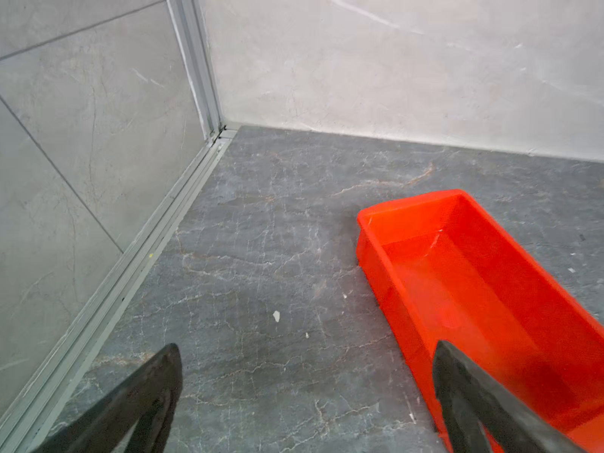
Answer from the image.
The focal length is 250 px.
which is nearer, point (245,46) or point (93,328)
1) point (93,328) 2) point (245,46)

1

Quick one: point (575,346) or point (80,148), which is farther out from the camera?
1) point (575,346) 2) point (80,148)

2

Work out how far point (162,422) is from the camera's viewpoint.
1) 0.7 in 2) 1.2 in 3) 2.0 in 4) 3.3 in

4

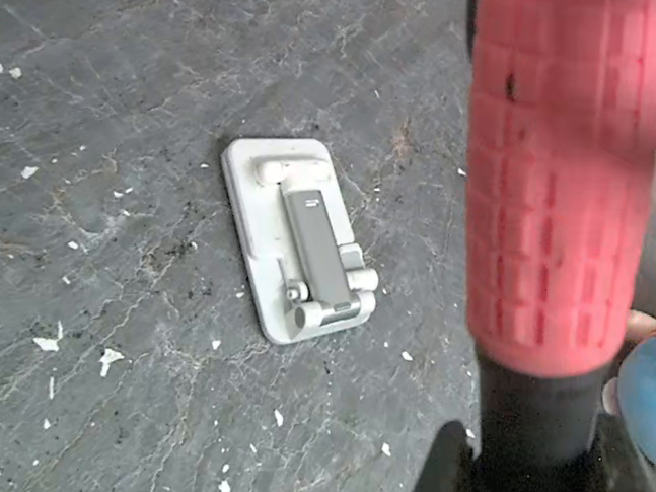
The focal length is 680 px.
which is nearer, point (500,491) or point (58,227)
1) point (58,227) 2) point (500,491)

2

Quick one: point (306,405) or point (490,48), which is farther out from the camera?
1) point (490,48) 2) point (306,405)

2

Work out how far point (268,361) is from the camera's viewpoint.
1) 31.3 in 2) 15.3 in 3) 7.5 in

2

